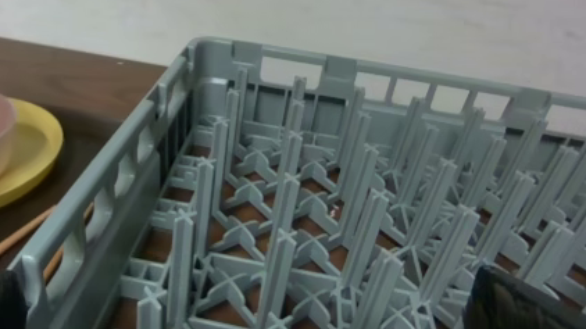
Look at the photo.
[request] Which lies at the greater depth: the point at (197, 140) or the point at (415, 253)?
(A) the point at (415, 253) (B) the point at (197, 140)
[reply] B
[request] Could you figure out which of the point at (565, 145) and the point at (92, 170) is farther away?
(A) the point at (92, 170) (B) the point at (565, 145)
[reply] B
[request] In this picture, how far from the camera is the point at (543, 258)?
(A) 12 inches (B) 8 inches (C) 17 inches
[reply] A
[request] What is the Euclidean distance between the point at (543, 258) and the point at (492, 102)?
(A) 8 inches (B) 15 inches (C) 28 inches (D) 4 inches
[reply] A
[request] what depth is the point at (314, 124) at
(A) 35 inches (B) 10 inches (C) 18 inches (D) 66 inches
[reply] C
[request] Please estimate how far the point at (415, 253) lies from the point at (565, 145).
(A) 12 inches (B) 5 inches (C) 8 inches (D) 17 inches
[reply] C
